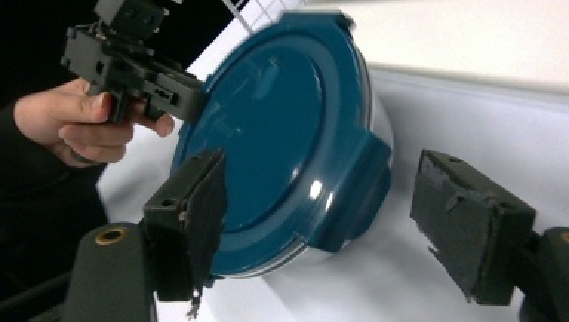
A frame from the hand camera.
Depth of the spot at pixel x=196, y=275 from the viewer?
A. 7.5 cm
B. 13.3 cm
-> A. 7.5 cm
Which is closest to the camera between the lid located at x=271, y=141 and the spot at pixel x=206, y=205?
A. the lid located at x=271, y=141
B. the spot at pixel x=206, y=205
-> B. the spot at pixel x=206, y=205
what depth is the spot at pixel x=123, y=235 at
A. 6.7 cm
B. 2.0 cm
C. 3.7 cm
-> A. 6.7 cm
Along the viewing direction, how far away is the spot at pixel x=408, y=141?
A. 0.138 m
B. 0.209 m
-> B. 0.209 m
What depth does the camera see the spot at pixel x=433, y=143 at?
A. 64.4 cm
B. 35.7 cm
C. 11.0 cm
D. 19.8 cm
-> D. 19.8 cm
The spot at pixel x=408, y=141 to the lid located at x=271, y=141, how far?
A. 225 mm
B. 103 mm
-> B. 103 mm
